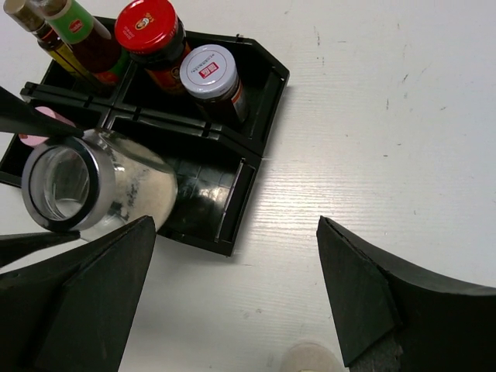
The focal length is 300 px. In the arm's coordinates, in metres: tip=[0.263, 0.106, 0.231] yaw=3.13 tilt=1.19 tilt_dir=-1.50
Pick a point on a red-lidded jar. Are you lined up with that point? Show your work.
Red-lidded jar: at (150, 32)
Going straight down, the gripper lands at: (278, 259)
Error right in the image ≈ -0.108 m
Error up in the image ≈ 0.209 m
Image right, in the arm's axes = (cos(yaw), sin(yaw)) = (cos(3.13), sin(3.13)) = (-1.000, 0.012)
Image up, in the arm's axes = (-sin(yaw), cos(yaw)) = (-0.012, -1.000)
Move = error right × image right + error up × image up = -0.108 × (-1.000, 0.012) + 0.209 × (-0.012, -1.000) = (0.105, -0.210) m
New position = tip + move = (0.263, 0.106) + (0.105, -0.210) = (0.368, -0.104) m
Distance to move = √(0.105² + (-0.210)²) = 0.235 m
Lined up (within 0.02 m)? 0.235 ≥ 0.02, so no
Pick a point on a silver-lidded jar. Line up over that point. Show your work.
Silver-lidded jar: at (95, 182)
Going straight down, the gripper lands at: (278, 259)
Error right in the image ≈ -0.104 m
Error up in the image ≈ 0.036 m
Image right, in the arm's axes = (cos(yaw), sin(yaw)) = (cos(3.13), sin(3.13)) = (-1.000, 0.012)
Image up, in the arm's axes = (-sin(yaw), cos(yaw)) = (-0.012, -1.000)
Move = error right × image right + error up × image up = -0.104 × (-1.000, 0.012) + 0.036 × (-0.012, -1.000) = (0.104, -0.037) m
New position = tip + move = (0.263, 0.106) + (0.104, -0.037) = (0.367, 0.069) m
Distance to move = √(0.104² + (-0.037)²) = 0.110 m
Already lined up (within 0.02 m)? 0.110 ≥ 0.02, so no
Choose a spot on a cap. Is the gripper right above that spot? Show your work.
Cap: at (209, 74)
Going straight down, the gripper lands at: (278, 259)
Error right in the image ≈ -0.059 m
Error up in the image ≈ 0.183 m
Image right, in the arm's axes = (cos(yaw), sin(yaw)) = (cos(3.13), sin(3.13)) = (-1.000, 0.012)
Image up, in the arm's axes = (-sin(yaw), cos(yaw)) = (-0.012, -1.000)
Move = error right × image right + error up × image up = -0.059 × (-1.000, 0.012) + 0.183 × (-0.012, -1.000) = (0.057, -0.184) m
New position = tip + move = (0.263, 0.106) + (0.057, -0.184) = (0.320, -0.078) m
Distance to move = √(0.057² + (-0.184)²) = 0.193 m
Lined up (within 0.02 m)? 0.193 ≥ 0.02, so no
